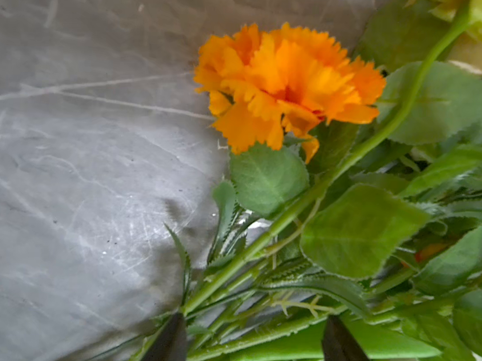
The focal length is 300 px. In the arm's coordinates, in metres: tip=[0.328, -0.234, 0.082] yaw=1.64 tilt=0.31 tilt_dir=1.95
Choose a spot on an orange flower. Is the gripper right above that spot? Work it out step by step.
Orange flower: pixel (282, 80)
Going straight down, the gripper lands at: (218, 234)
Gap right in the picture ≈ 0.020 m
Gap up in the picture ≈ 0.070 m
Picture right, in the arm's axes = (cos(yaw), sin(yaw)) = (cos(1.64), sin(1.64)) = (-0.069, 0.998)
Picture up, in the arm's axes = (-sin(yaw), cos(yaw)) = (-0.998, -0.069)
Move = gap right × picture right + gap up × picture up = 0.020 × (-0.069, 0.998) + 0.070 × (-0.998, -0.069) = (-0.071, 0.015) m
Goal = tip + move = (0.328, -0.234) + (-0.071, 0.015) = (0.257, -0.219) m
Distance to move = √((-0.071)² + 0.015²) = 0.073 m
Lined up (within 0.02 m)? 0.073 ≥ 0.02, so no
